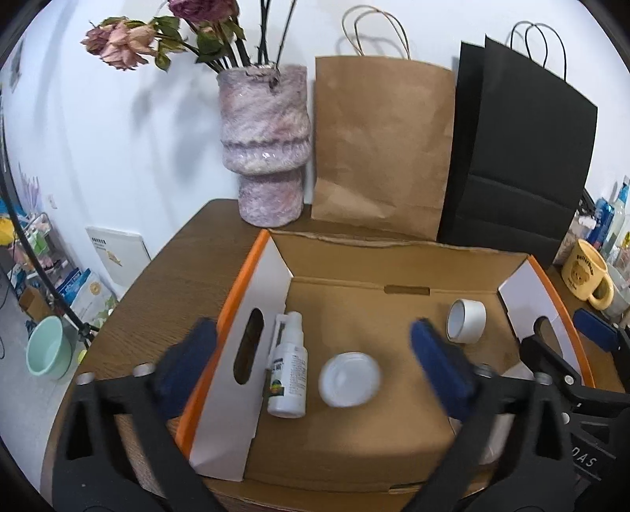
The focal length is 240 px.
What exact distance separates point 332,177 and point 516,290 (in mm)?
311

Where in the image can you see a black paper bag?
[524, 158]

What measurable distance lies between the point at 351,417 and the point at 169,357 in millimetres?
155

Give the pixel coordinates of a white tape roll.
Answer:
[467, 321]

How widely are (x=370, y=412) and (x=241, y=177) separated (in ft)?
1.09

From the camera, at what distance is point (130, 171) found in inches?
18.81

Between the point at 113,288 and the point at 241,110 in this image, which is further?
the point at 113,288

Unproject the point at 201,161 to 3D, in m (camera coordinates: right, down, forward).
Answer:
(-0.230, -0.181, 0.437)

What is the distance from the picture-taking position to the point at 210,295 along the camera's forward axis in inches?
10.33

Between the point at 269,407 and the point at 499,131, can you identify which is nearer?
the point at 269,407

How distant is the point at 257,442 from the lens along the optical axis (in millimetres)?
140

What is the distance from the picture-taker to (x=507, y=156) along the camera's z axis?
22.7cm

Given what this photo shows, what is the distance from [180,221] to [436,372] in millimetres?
619

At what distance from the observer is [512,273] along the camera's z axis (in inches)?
9.26

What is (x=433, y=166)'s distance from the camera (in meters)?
0.30

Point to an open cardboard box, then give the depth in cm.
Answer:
(394, 268), 25.3 cm

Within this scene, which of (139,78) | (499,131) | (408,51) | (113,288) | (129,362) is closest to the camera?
(129,362)

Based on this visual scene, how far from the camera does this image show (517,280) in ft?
0.73

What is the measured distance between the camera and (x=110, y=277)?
83.6 centimetres

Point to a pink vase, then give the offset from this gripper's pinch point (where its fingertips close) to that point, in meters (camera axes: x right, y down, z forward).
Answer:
(268,150), offset (-0.056, -0.160, 0.154)

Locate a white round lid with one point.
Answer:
[351, 379]

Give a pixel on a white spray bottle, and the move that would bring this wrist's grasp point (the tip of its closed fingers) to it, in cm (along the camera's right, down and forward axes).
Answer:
(288, 374), offset (-1.9, 6.0, 3.5)

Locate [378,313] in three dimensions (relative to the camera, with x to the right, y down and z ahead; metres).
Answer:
(0.069, 0.068, 0.244)
